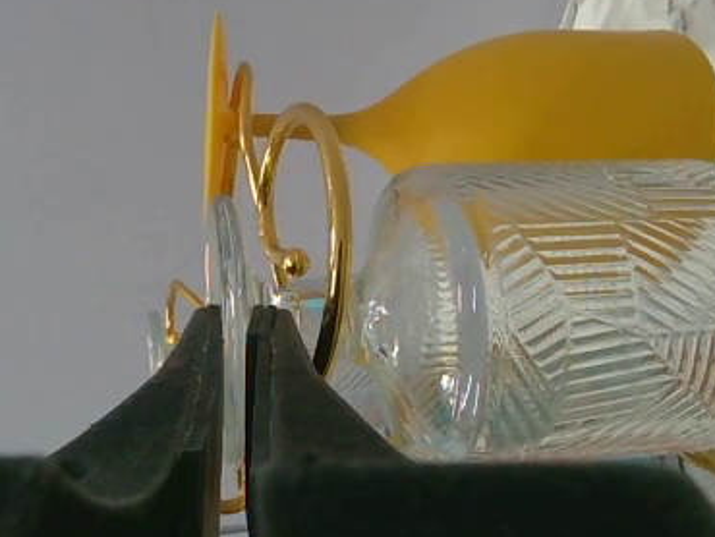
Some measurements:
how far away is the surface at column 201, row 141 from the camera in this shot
616mm
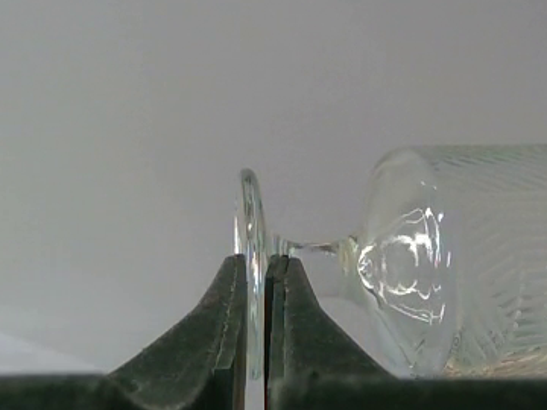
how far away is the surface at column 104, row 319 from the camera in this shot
980mm
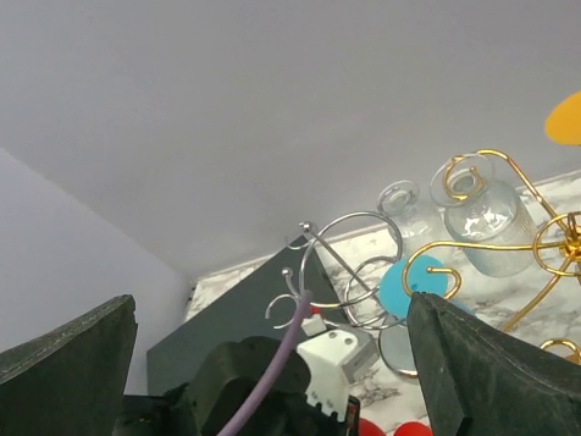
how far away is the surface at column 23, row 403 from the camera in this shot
86mm
